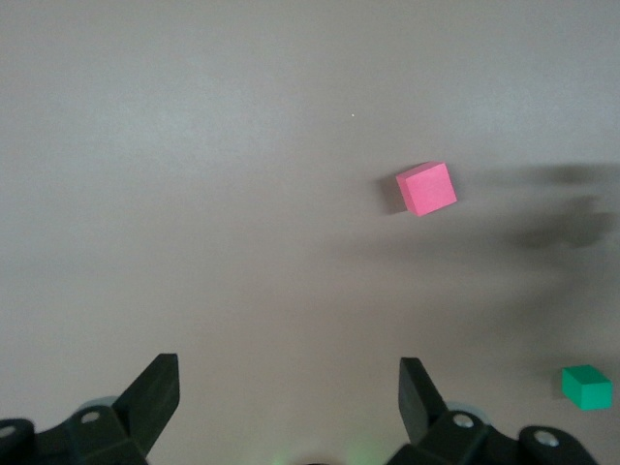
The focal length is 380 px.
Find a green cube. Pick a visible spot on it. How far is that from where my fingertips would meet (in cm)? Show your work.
Where the fingertips would meet: at (289, 378), depth ≈ 16.4 cm
Green cube: at (586, 387), depth ≈ 61.3 cm
Ahead = object depth - fingertip depth = 61.3 - 16.4 = 44.9 cm
Right of the fingertips ≈ 46.1 cm
Down from the fingertips ≈ 18.6 cm
Distance = √(ahead² + right² + down²) = √(44.9² + 46.1² + 18.6²) = 67.0 cm
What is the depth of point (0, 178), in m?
0.583
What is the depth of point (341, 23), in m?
0.537
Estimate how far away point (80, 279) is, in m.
0.621
